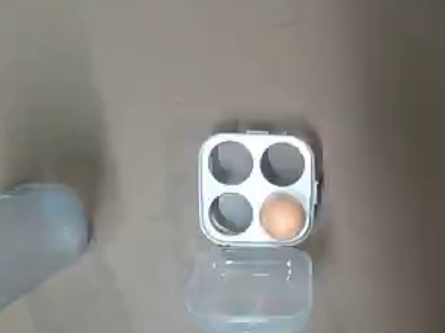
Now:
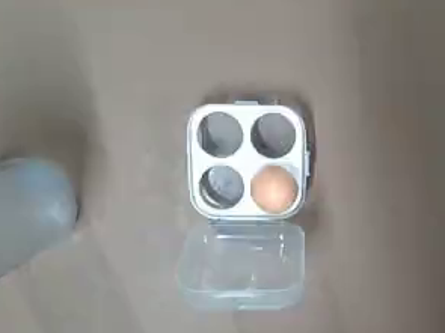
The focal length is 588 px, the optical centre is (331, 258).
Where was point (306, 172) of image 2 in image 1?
[314, 200]
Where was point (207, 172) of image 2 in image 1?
[217, 199]
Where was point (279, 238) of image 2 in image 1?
[287, 265]
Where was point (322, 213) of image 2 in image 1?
[330, 240]
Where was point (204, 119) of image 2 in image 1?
[215, 148]
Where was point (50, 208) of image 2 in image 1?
[63, 232]
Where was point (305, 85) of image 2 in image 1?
[314, 114]
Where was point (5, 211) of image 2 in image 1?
[21, 235]
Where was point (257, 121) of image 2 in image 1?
[267, 150]
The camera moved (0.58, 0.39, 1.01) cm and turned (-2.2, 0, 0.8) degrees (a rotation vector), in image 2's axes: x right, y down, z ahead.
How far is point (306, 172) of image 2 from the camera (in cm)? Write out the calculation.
Same point in image 1: (314, 200)
Lens distortion: small
With the camera's turn undone = (314, 200) rotated by (2.2, 0, -0.8) degrees = (313, 177)
Disparity in x = 313 - 306 = 7 px, too small to triangulate
Depth: about 54.4 cm
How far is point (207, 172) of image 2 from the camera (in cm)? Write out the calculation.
Same point in image 1: (217, 199)
Lens distortion: small
With the camera's turn undone = (217, 199) rotated by (2.2, 0, -0.8) degrees = (216, 178)
Disparity in x = 216 - 207 = 9 px, too small to triangulate
Depth: about 53.2 cm
